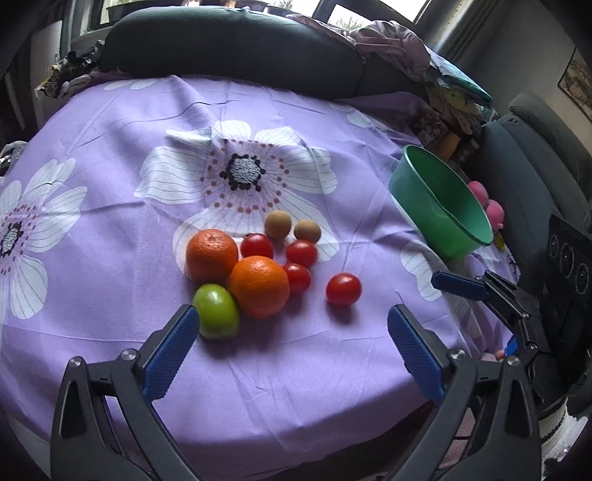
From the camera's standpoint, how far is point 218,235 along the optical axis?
164 mm

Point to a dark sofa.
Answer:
(237, 48)

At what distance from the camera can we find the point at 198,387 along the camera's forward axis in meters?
0.109

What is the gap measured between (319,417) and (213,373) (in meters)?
0.073

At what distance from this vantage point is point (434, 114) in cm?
54.4

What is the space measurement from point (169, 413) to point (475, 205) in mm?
493

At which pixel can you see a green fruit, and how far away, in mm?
(217,311), 135 mm

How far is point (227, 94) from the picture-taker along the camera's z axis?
1.188ft

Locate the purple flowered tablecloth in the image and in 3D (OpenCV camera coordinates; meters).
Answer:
(111,155), at (-0.227, -0.106, 0.192)

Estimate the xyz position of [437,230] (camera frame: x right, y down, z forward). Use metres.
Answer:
(0.176, -0.015, 0.246)

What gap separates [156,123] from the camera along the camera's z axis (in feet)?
0.821

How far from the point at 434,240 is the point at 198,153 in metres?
0.306

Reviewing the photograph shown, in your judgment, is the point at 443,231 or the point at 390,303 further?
the point at 443,231

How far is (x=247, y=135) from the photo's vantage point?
0.261 meters

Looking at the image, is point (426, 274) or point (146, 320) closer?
point (146, 320)

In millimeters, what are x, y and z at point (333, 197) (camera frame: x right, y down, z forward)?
(44, -54, 266)

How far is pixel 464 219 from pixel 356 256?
27.4cm

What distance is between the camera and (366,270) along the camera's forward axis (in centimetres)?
22.4

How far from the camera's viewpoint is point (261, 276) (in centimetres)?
14.8

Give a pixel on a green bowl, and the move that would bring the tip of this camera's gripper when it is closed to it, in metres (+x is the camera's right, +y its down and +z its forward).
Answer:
[440,207], offset (0.168, -0.075, 0.094)

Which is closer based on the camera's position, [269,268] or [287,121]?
[269,268]
